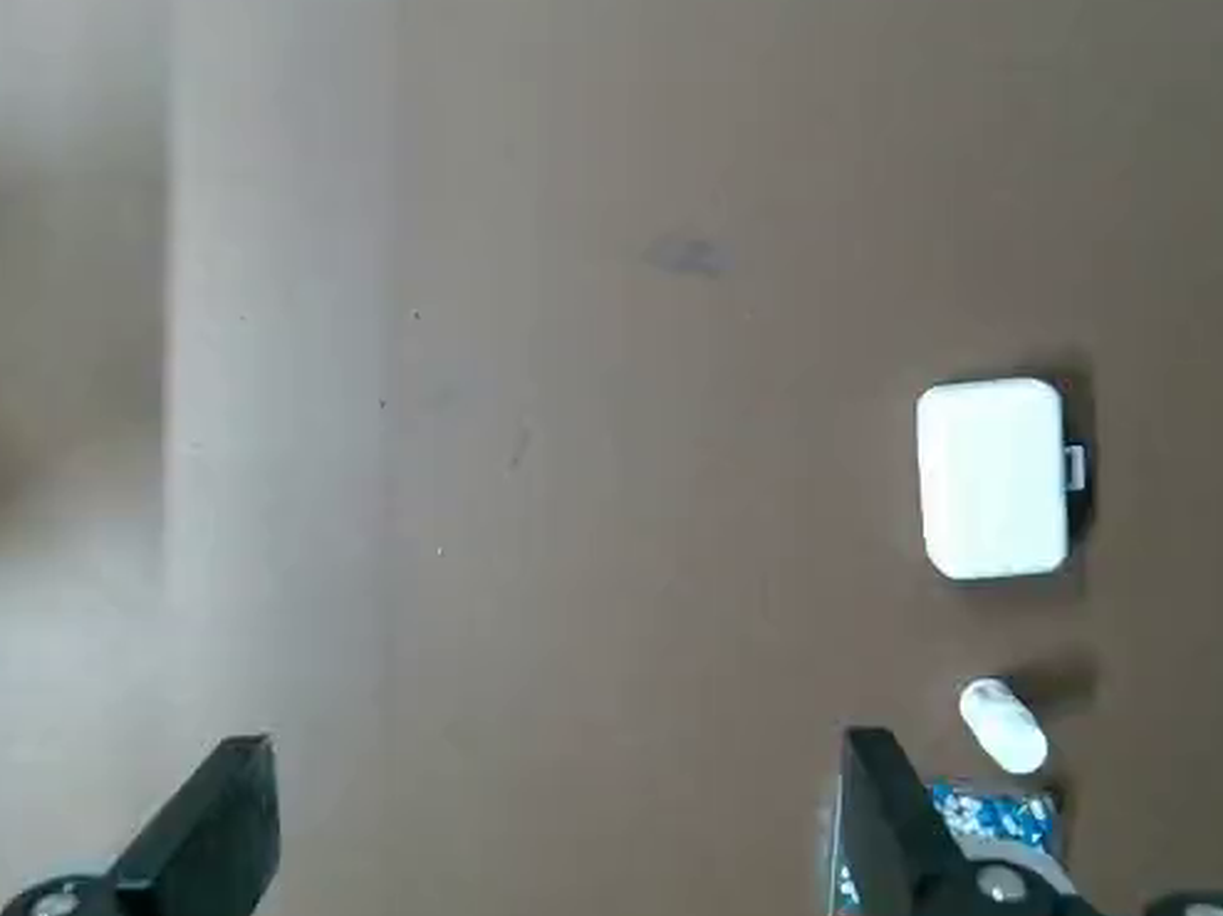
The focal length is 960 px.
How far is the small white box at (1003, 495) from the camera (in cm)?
53.2
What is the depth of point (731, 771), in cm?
58.3
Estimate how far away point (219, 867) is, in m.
0.12
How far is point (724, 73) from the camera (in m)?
0.53
